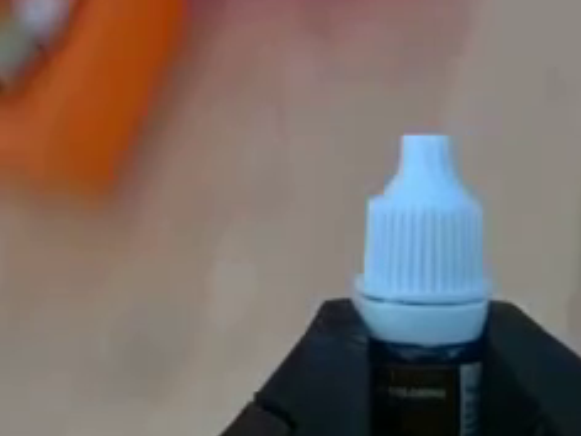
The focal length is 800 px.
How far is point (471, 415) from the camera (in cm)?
9.2
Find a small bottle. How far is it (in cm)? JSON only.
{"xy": [424, 286], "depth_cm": 9.3}
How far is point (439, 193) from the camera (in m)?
0.10
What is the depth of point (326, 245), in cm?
24.9
